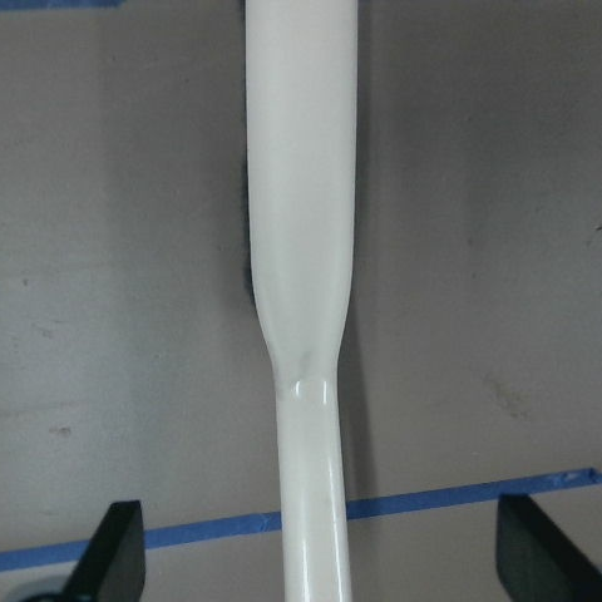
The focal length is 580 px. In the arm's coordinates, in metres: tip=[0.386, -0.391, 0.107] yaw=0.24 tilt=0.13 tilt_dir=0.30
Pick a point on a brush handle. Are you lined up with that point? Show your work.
Brush handle: pixel (301, 40)
Where the gripper would land: (285, 442)
Offset right in the picture ≈ 0.009 m
Offset up in the picture ≈ 0.142 m
Picture right, in the arm's axes = (cos(yaw), sin(yaw)) = (cos(0.24), sin(0.24)) = (0.971, 0.238)
Picture up, in the arm's axes = (-sin(yaw), cos(yaw)) = (-0.238, 0.971)
Move = offset right · picture right + offset up · picture up = 0.009 · (0.971, 0.238) + 0.142 · (-0.238, 0.971) = (-0.025, 0.140) m
Goal = tip + move = (0.386, -0.391) + (-0.025, 0.140) = (0.361, -0.251) m
Length of the move = √((-0.025)² + 0.140²) = 0.142 m
Lined up (within 0.02 m)? 0.142 ≥ 0.02, so no
